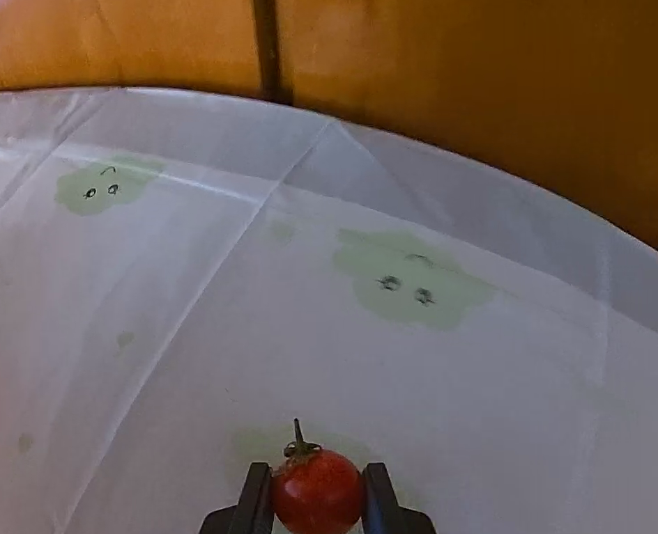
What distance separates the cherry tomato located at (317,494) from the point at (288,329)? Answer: approx. 2.9 inches
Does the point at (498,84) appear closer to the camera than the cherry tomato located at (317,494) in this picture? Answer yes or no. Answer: no
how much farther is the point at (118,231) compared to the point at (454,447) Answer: approx. 2.1 inches
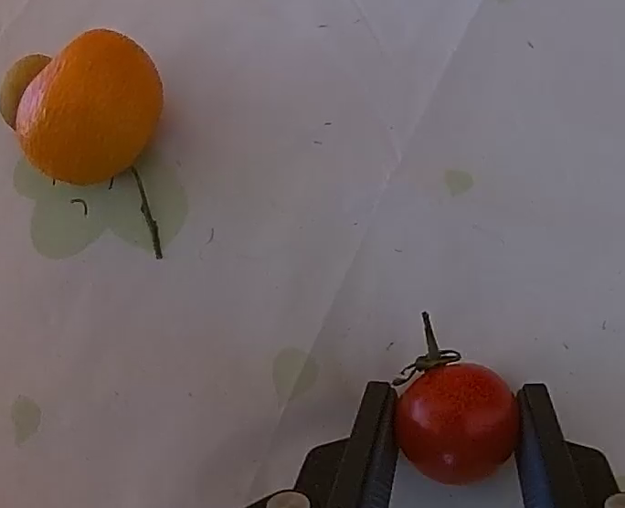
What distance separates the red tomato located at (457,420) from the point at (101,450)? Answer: approx. 3.4 inches
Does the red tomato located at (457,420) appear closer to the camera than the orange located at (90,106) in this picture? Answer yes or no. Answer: yes
